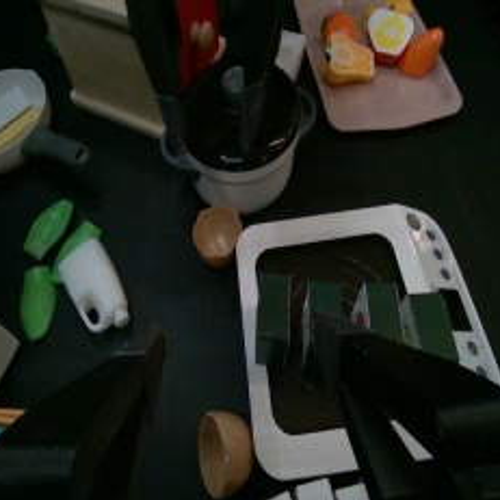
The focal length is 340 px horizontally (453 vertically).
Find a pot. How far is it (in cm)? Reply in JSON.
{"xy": [35, 141], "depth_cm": 34.2}
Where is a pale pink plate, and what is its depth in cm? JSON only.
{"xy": [392, 100], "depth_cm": 36.7}
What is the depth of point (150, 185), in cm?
34.8
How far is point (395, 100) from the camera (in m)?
0.367
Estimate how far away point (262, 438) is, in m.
0.217
